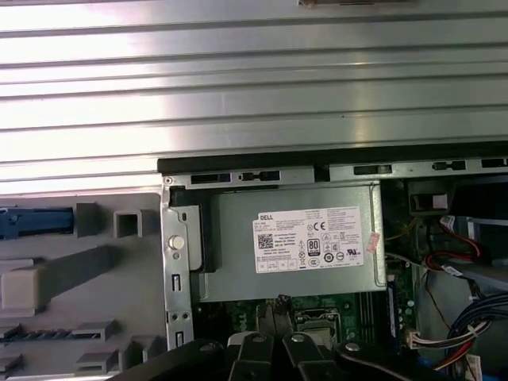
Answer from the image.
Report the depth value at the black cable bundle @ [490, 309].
304 millimeters.
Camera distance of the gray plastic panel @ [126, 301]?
366 millimeters.
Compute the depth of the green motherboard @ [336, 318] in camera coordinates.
359 millimeters.
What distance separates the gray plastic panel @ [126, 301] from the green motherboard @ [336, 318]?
245 millimeters.
